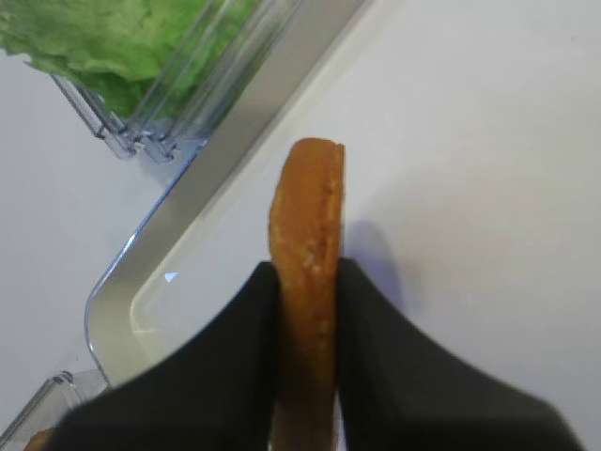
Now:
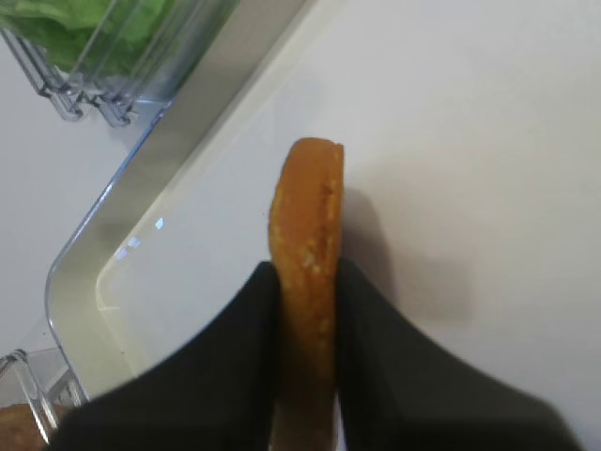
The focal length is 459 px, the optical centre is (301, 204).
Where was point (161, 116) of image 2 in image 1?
[197, 153]
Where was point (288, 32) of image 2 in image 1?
[309, 77]
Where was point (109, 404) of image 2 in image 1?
on the gripper
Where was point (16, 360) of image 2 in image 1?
[62, 381]
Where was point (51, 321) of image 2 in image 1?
[91, 344]
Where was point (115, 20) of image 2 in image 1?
[171, 73]
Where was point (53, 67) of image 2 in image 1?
[110, 112]
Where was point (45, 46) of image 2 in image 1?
[103, 95]
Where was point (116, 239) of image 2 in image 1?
[152, 264]
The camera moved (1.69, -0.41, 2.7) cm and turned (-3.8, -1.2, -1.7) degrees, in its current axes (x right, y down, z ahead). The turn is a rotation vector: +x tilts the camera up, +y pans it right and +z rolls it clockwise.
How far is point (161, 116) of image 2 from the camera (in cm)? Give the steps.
Match in image 1: (197, 153)
Lens distortion: small
Without the rotation = (197, 153) rotated by (3.8, 1.2, 1.7) degrees = (208, 119)
Disparity in x = 208 − 161 = 47 px
Pixels from centre = 208 − 301 = -93 px
Depth = (focal length × move right − pixels from centre × move ahead) ÷ disparity = (459 × 1.69 − (-93) × 2.7) ÷ 47 = (775.71 − (-251.1)) ÷ 47 = 1026.81 ÷ 47 = 21.8 cm
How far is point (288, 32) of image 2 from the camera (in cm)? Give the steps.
Match in image 1: (309, 77)
Lens distortion: small
Without the rotation = (309, 77) rotated by (3.8, 1.2, 1.7) degrees = (323, 44)
Disparity in x = 323 − 288 = 35 px
Pixels from centre = 323 − 301 = 22 px
Depth = (focal length × move right − pixels from centre × move ahead) ÷ disparity = (459 × 1.69 − 22 × 2.7) ÷ 35 = (775.71 − 59.4) ÷ 35 = 716.31 ÷ 35 = 20.5 cm
